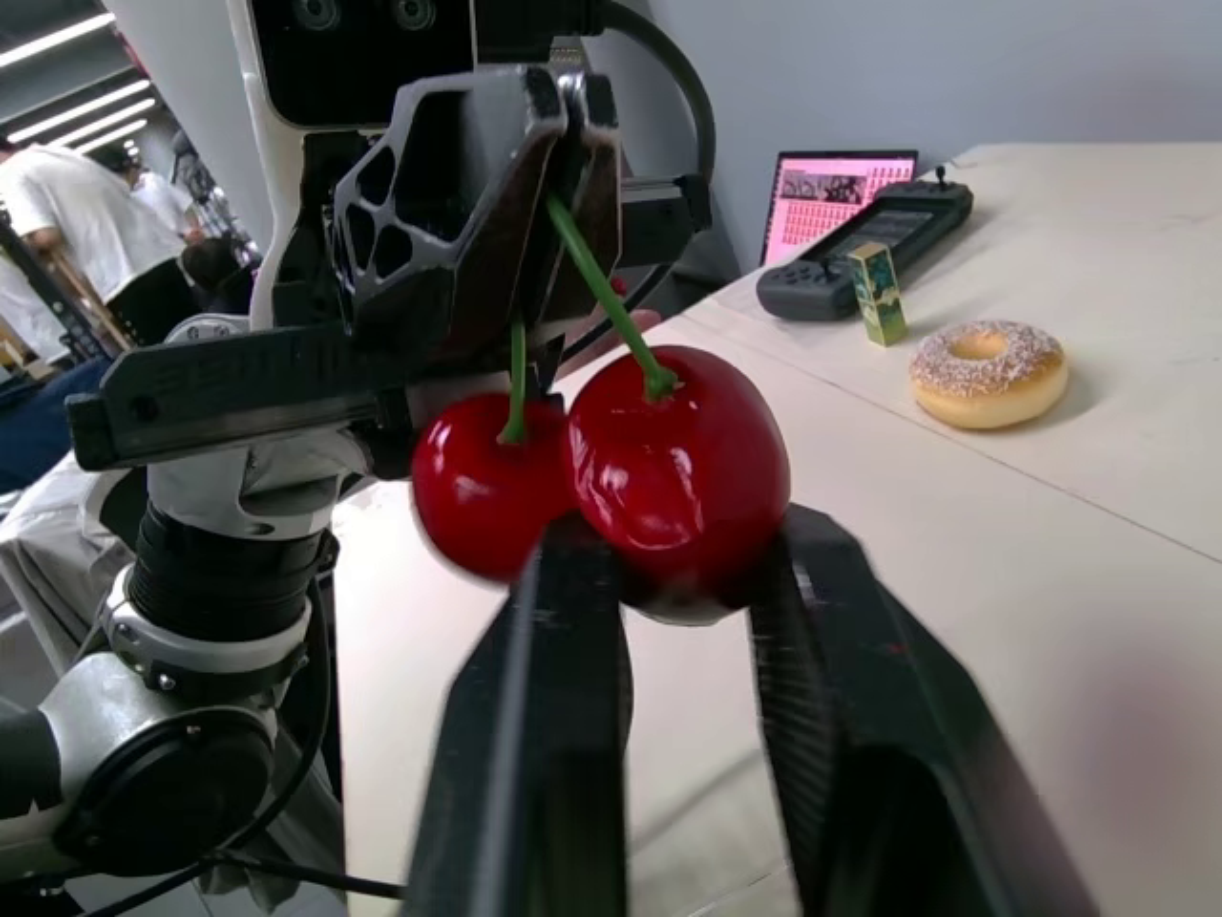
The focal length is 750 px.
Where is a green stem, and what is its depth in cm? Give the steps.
Pixel: (659, 381)
Edges: (558, 199), (666, 395)
Size in the image = √((666 - 558)² + (395 - 199)²) = 224 px
True size ≈ 2.3 cm
Depth = focal length · true size / size in the image = 750 · 2.3 / 224 = 7.7 cm
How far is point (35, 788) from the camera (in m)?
0.24
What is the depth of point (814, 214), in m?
1.09
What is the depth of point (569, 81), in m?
0.07
